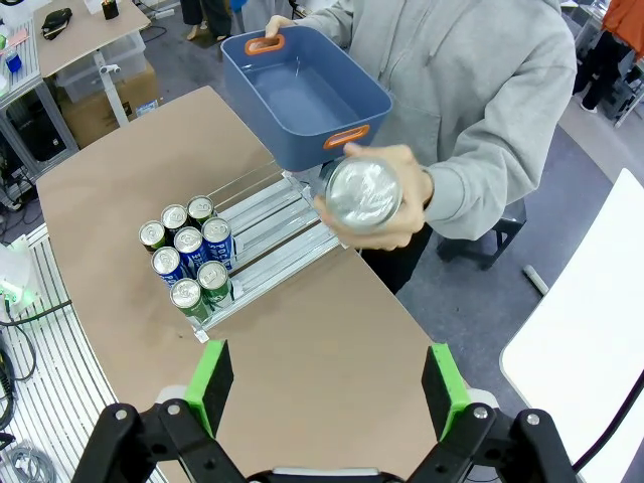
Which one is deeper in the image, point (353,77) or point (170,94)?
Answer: Point (170,94)
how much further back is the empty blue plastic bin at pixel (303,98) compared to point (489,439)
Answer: Approximately 51.4 cm
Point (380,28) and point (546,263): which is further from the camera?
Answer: Point (546,263)
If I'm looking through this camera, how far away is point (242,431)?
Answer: Approximately 60.4 cm
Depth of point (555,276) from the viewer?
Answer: Approximately 187.0 cm
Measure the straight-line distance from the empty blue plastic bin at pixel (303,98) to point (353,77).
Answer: Approximately 9.7 cm
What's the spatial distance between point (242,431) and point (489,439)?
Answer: Approximately 62.2 cm
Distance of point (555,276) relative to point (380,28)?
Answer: Approximately 192.6 cm
